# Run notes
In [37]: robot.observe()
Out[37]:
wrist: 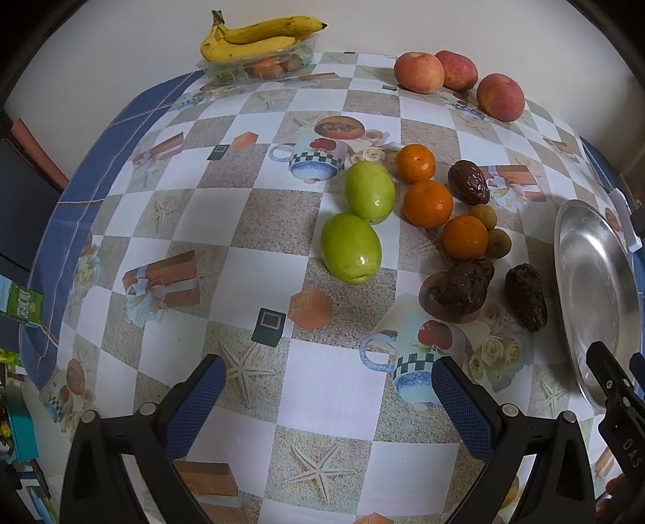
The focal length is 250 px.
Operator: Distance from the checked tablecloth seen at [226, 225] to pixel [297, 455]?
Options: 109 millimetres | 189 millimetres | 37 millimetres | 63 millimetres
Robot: 189 millimetres
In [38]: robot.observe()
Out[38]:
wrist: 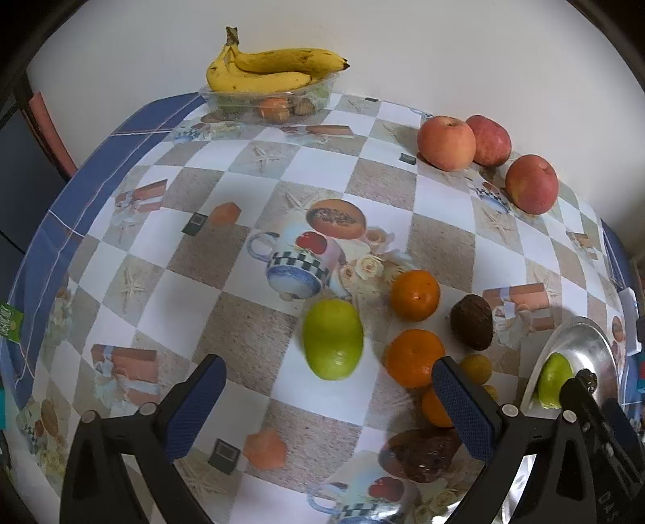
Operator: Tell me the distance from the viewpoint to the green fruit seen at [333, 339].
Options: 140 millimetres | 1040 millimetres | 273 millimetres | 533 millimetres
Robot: 140 millimetres
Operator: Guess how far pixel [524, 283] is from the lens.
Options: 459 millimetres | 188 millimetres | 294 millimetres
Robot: 188 millimetres
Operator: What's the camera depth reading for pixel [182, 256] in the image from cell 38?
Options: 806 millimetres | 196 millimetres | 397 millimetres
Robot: 196 millimetres
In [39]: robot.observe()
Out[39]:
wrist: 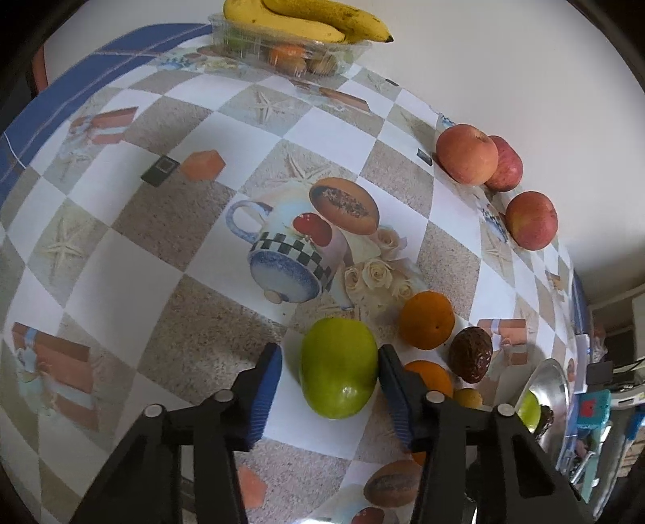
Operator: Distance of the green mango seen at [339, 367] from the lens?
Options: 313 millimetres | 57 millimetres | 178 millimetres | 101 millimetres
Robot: 101 millimetres
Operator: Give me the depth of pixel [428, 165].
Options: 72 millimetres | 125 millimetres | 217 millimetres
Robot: 217 millimetres
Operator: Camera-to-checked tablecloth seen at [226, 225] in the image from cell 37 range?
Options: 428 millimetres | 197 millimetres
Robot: 197 millimetres
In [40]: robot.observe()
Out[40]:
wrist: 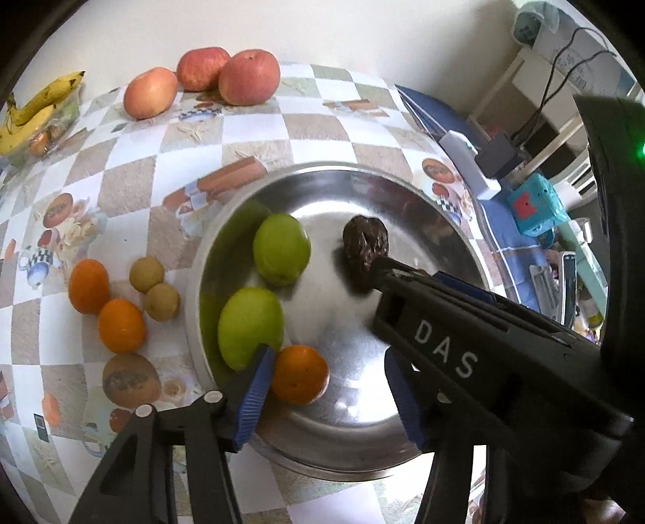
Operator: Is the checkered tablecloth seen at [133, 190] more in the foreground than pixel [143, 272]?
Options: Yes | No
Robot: No
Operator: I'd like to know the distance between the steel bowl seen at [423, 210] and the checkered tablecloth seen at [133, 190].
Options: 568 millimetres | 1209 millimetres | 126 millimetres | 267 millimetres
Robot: 267 millimetres
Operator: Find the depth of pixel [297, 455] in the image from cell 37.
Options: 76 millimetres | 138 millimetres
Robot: 138 millimetres
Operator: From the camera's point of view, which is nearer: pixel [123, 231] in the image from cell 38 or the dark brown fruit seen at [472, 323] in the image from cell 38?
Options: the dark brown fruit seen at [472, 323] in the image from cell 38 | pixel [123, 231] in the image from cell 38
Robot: the dark brown fruit seen at [472, 323] in the image from cell 38
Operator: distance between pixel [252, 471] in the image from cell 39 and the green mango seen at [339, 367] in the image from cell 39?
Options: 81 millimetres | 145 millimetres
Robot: 81 millimetres
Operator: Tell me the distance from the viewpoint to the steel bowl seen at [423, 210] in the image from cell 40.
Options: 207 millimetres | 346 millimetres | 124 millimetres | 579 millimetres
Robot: 207 millimetres
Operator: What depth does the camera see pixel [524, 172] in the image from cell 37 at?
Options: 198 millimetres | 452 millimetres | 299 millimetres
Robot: 198 millimetres
